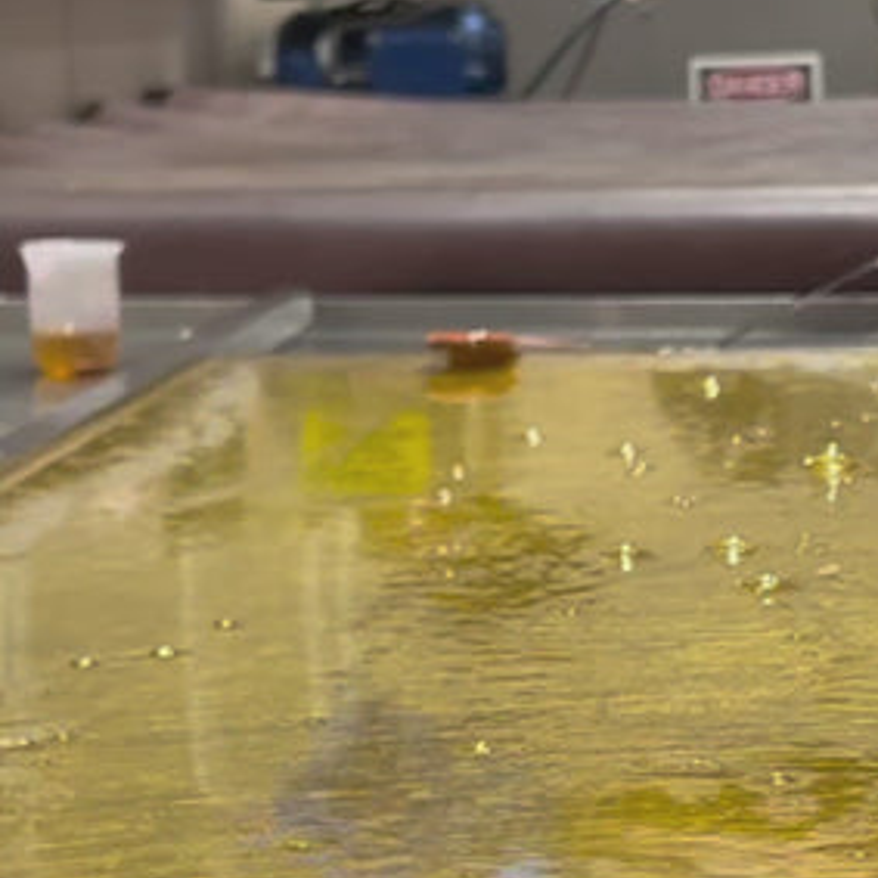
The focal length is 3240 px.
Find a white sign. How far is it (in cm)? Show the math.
Pixel: (755, 79)
Endpoints: (690, 76), (823, 79)
Size in pixels = √((823 - 690)² + (79 - 76)²) = 133 px
True size ≈ 12.1 cm
Distance from the camera = focal length · true size / size in pixels = 3240 · 12.1 / 133 = 294.8 cm
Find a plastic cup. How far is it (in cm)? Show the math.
Pixel: (72, 305)
Endpoints: (69, 237), (76, 380)
Size in pixels = √((76 - 69)² + (380 - 237)²) = 143 px
True size ≈ 7.5 cm
Distance from the camera = focal length · true size / size in pixels = 3240 · 7.5 / 143 = 169.9 cm
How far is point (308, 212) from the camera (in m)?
1.884
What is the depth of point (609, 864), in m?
1.169
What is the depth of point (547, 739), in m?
1.233
